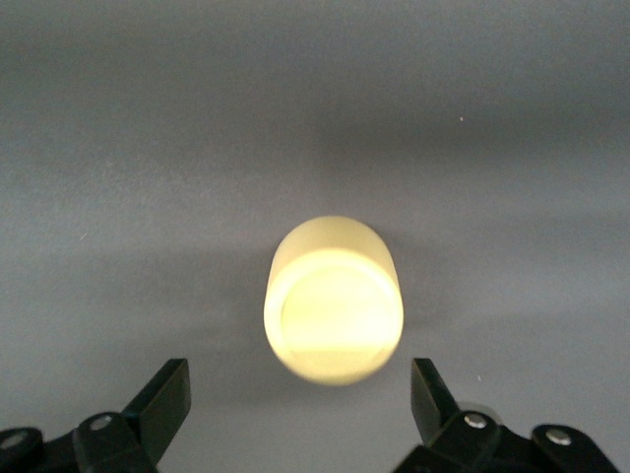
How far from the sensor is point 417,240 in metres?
0.239

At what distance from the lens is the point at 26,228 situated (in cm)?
24.0

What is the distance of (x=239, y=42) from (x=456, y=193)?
0.160 m

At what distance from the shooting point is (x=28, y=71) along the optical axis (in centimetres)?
23.0

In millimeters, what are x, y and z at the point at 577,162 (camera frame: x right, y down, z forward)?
(160, -47, 233)

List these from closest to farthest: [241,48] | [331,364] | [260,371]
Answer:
1. [331,364]
2. [241,48]
3. [260,371]

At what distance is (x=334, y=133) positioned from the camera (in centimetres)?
23.3

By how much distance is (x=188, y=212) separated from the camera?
238mm

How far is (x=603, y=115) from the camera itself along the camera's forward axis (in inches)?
9.06

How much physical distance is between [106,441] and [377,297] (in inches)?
3.95

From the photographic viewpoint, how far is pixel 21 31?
0.228m

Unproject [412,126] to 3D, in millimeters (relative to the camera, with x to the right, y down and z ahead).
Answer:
(58, -68, 232)

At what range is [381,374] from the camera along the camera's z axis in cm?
24.8

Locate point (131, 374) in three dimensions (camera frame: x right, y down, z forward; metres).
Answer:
(-0.123, 0.091, 0.250)

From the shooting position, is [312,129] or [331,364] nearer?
[331,364]

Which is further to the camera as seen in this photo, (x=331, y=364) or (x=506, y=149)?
(x=506, y=149)

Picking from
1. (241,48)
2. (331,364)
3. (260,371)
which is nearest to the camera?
(331,364)

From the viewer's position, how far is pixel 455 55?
8.93 inches

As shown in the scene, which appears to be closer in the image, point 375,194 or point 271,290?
point 271,290

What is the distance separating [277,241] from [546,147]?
0.579 feet

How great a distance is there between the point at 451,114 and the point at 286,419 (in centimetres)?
22.1

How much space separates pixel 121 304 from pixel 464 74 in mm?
258

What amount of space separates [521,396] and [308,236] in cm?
18.5
